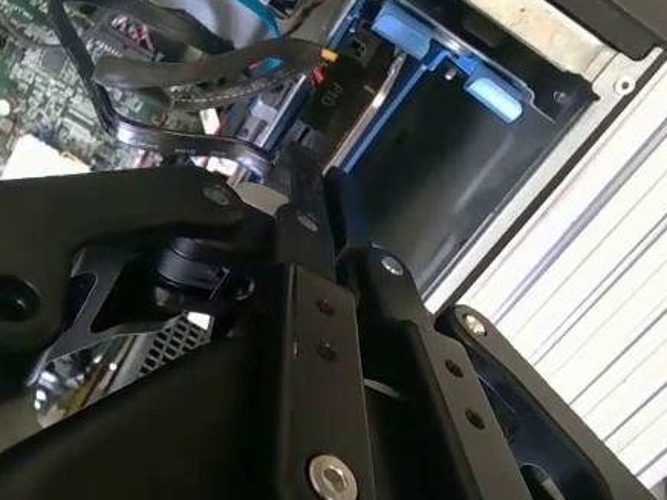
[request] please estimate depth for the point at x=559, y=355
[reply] Roughly 0.398 m.
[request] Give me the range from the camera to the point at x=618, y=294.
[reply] Roughly 0.378 m.
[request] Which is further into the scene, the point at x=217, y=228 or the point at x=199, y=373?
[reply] The point at x=217, y=228.
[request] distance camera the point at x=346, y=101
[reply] Roughly 0.177 m.
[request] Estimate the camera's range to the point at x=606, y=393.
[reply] Roughly 0.410 m.
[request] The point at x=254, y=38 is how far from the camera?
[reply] Roughly 0.300 m.
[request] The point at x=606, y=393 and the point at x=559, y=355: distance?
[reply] Roughly 0.044 m.
